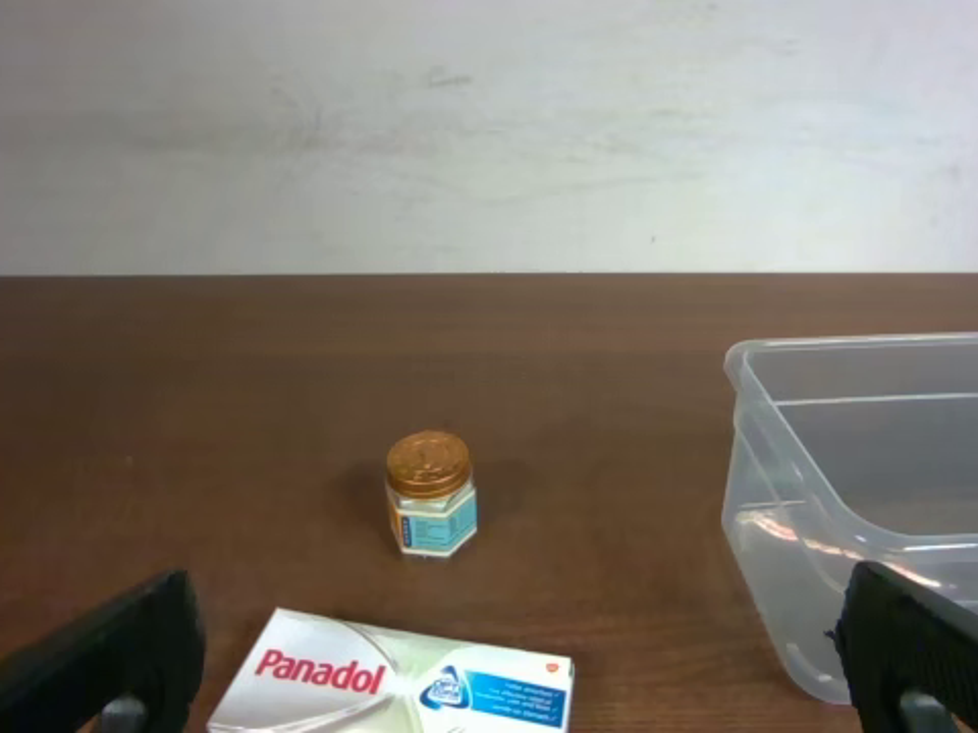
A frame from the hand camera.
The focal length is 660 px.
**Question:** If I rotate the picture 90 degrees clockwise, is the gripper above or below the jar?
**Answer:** Below

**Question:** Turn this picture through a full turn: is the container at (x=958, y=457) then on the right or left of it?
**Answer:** Right

